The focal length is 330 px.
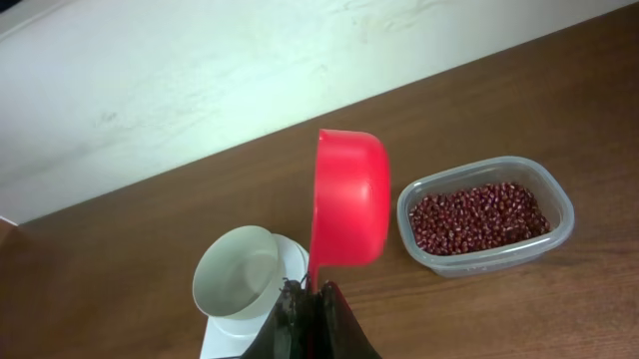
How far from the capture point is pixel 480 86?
56.6 cm

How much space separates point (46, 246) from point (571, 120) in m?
1.078

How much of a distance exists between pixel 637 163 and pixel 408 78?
37.2cm

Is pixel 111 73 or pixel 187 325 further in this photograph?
pixel 111 73

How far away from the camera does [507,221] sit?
353mm

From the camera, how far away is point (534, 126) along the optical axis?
1.543ft

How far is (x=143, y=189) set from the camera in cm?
76.7

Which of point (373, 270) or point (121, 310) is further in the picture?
point (121, 310)

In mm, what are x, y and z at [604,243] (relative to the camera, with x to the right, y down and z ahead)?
(304, 68, 339)

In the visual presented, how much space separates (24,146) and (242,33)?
57.4cm

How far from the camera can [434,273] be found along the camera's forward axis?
0.384 meters

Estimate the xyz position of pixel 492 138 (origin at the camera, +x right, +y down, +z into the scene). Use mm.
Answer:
(264, -62, 484)

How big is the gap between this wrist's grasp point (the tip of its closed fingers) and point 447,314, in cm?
31.5

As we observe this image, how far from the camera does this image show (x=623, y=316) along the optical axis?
0.971 ft

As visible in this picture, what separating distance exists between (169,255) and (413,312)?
43.4cm

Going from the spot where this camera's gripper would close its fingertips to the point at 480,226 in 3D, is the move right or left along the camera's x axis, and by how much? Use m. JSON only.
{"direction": "right", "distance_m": 0.179}

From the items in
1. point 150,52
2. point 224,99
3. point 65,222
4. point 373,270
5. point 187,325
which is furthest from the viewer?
point 65,222

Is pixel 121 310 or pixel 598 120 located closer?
pixel 598 120

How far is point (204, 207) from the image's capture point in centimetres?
63.6

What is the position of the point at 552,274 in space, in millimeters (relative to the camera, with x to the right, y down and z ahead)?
(249, 101, 338)

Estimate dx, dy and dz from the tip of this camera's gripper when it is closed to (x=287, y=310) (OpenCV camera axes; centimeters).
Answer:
(-0.6, -0.5, -2.2)

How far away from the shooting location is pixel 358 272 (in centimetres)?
42.3

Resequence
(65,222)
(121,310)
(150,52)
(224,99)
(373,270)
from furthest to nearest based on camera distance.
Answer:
(65,222)
(224,99)
(150,52)
(121,310)
(373,270)

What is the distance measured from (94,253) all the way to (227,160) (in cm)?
33.6

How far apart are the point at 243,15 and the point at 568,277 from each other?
58.1 cm

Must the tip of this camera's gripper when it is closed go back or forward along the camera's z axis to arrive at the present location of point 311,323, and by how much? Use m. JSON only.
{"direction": "back", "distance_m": 0.017}

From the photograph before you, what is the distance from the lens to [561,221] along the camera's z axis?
11.89 inches
